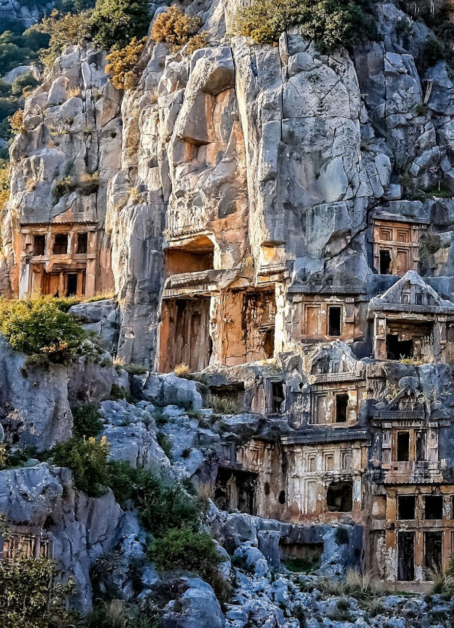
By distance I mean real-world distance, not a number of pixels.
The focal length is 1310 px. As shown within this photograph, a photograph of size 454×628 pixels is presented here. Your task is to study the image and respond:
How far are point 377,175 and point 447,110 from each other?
6.62 m

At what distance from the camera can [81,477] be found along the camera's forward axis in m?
36.9

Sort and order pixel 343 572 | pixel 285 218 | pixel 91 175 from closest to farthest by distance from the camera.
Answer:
pixel 343 572, pixel 285 218, pixel 91 175

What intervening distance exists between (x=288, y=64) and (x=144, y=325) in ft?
44.7

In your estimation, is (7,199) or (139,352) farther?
(7,199)

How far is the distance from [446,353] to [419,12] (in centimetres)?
2087

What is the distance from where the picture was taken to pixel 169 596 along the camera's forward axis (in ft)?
118

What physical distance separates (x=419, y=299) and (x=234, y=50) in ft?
49.0

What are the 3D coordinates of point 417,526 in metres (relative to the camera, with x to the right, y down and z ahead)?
(7.10, 7.91, 48.94)

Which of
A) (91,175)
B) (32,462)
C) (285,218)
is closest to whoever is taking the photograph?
(32,462)

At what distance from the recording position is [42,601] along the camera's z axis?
3177cm

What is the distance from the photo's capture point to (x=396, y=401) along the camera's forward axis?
50.4 meters

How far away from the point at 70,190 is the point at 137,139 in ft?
14.5

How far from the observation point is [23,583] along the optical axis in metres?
31.6

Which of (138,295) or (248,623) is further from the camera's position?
(138,295)

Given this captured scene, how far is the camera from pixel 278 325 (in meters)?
57.1

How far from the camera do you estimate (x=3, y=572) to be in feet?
104

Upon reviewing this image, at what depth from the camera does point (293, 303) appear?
56188mm

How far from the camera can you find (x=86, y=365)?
4356 centimetres

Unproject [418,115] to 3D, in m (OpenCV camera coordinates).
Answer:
(9.07, -9.44, 62.25)

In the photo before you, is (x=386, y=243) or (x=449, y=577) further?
(x=386, y=243)

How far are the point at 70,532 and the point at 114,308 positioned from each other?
27.0m

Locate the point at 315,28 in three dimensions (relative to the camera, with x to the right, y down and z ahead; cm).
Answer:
(403, -1303, 5984)
